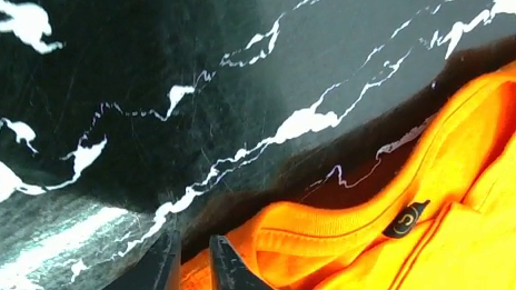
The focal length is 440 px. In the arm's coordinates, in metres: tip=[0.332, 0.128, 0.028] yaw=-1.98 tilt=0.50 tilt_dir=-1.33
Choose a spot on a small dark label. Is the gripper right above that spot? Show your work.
Small dark label: pixel (407, 219)
Where the gripper would land: (177, 219)
Gap right in the image ≈ 0.102 m
Gap up in the image ≈ -0.016 m
Image right, in the arm's axes = (cos(yaw), sin(yaw)) = (cos(-1.98), sin(-1.98)) = (-0.398, -0.917)
Image up, in the arm's axes = (-sin(yaw), cos(yaw)) = (0.917, -0.398)
Move = gap right × image right + gap up × image up = 0.102 × (-0.398, -0.917) + (-0.016) × (0.917, -0.398) = (-0.055, -0.087) m
Goal = tip + move = (0.332, 0.128) + (-0.055, -0.087) = (0.277, 0.041) m
Distance to move = √((-0.055)² + (-0.087)²) = 0.103 m
Lined up (within 0.02 m)? 0.103 ≥ 0.02, so no
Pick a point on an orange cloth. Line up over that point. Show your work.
Orange cloth: pixel (474, 259)
Where the gripper would land: (177, 219)
Gap right in the image ≈ 0.195 m
Gap up in the image ≈ -0.082 m
Image right, in the arm's axes = (cos(yaw), sin(yaw)) = (cos(-1.98), sin(-1.98)) = (-0.398, -0.917)
Image up, in the arm's axes = (-sin(yaw), cos(yaw)) = (0.917, -0.398)
Move = gap right × image right + gap up × image up = 0.195 × (-0.398, -0.917) + (-0.082) × (0.917, -0.398) = (-0.153, -0.146) m
Goal = tip + move = (0.332, 0.128) + (-0.153, -0.146) = (0.179, -0.018) m
Distance to move = √((-0.153)² + (-0.146)²) = 0.211 m
Lined up before moving (within 0.02 m)? 0.211 ≥ 0.02, so no
